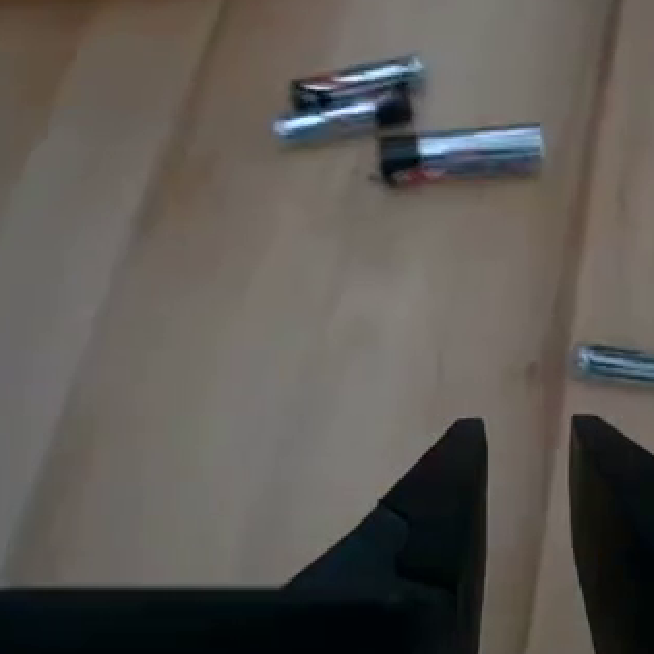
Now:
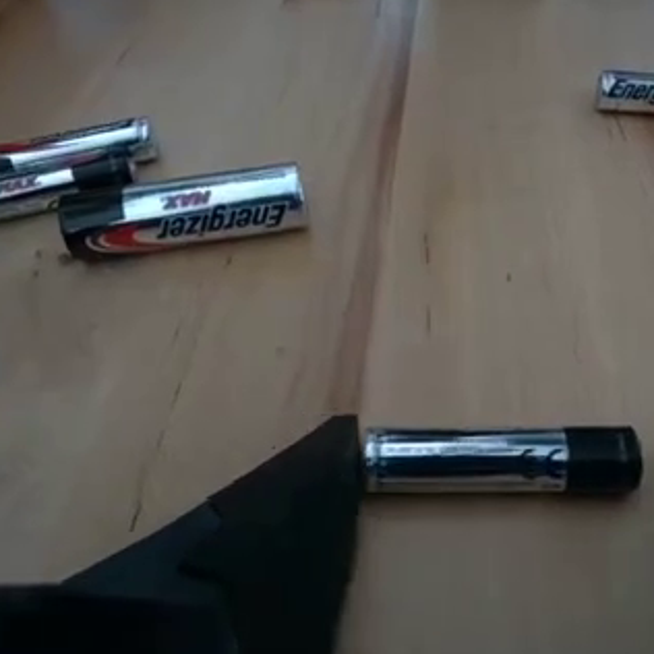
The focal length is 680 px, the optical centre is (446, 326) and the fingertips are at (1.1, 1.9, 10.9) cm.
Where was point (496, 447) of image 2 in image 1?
out of view
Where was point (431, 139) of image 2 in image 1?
[636, 88]
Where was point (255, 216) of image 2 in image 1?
[509, 167]
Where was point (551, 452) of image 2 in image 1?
out of view
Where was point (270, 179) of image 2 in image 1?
[521, 137]
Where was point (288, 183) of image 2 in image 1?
[534, 142]
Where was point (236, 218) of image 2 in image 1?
[496, 168]
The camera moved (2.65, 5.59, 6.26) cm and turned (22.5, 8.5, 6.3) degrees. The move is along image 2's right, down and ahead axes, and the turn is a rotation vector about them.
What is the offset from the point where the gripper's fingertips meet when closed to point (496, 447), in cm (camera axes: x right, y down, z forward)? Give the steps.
Same point in image 1: out of view, so can't triangulate
Depth by eye ≈ 10.7 cm
Right of the camera = (x - centre x) · depth / focal length = (496 - 446) · 10.7 / 680 = 0.8 cm
Down from the camera = (y - centre y) · depth / focal length = (447 - 326) · 10.7 / 680 = 1.9 cm
Offset = (right, down, depth) - fingertips = (0.8, 1.9, 10.7) - (1.1, 1.9, 10.9) = (-0.3, 0.0, -0.2) cm
If I closed now, would that point be between the fingertips? yes
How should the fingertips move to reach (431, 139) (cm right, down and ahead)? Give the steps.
Same point in image 1: (636, 88)
Lens distortion: small
Without the rotation = (636, 88) rotated by (-22.5, -8.5, -6.3) degrees = (511, 354)
Parallax in y = 354 - 139 = 215 px
Pixels from centre = 354 - 326 = 28 px
Depth = (focal length · move down - pixels from centre · move ahead) / parallax = (680 · 5.59 - 28 · 6.26) / 215 = (3801.2 - 175.28) / 215 = 3625.92 / 215 = 16.9 cm
Right of the camera = (x - centre x) · depth / focal length = (431 - 446) · 16.9 / 680 = -0.4 cm
Down from the camera = (y - centre y) · depth / focal length = (139 - 326) · 16.9 / 680 = -4.6 cm
Offset = (right, down, depth) - fingertips = (-0.4, -4.6, 16.9) - (1.1, 1.9, 10.9) = (-1.5, -6.5, 6.0) cm
If I closed now, would that point be between the fingertips? no
